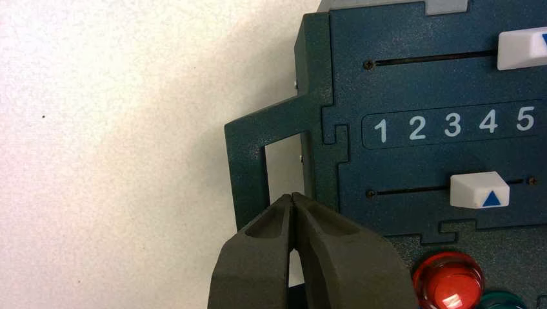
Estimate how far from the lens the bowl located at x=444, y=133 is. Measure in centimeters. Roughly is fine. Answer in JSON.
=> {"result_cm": null}
How far away does point x=113, y=280 sit from the point where this was shot, in centimeters? Roughly is fine. Answer in JSON.
=> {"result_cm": 23}
Find a white slider. Give the pixel, then the depth in centimeters. Answer in JSON.
=> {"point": [481, 190], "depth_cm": 11}
Tell me the distance between point x=277, y=82 and point x=198, y=232. Measure in centimeters. Roughly is fine. Answer in JSON.
=> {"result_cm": 13}
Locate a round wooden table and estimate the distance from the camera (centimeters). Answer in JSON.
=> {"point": null, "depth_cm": null}
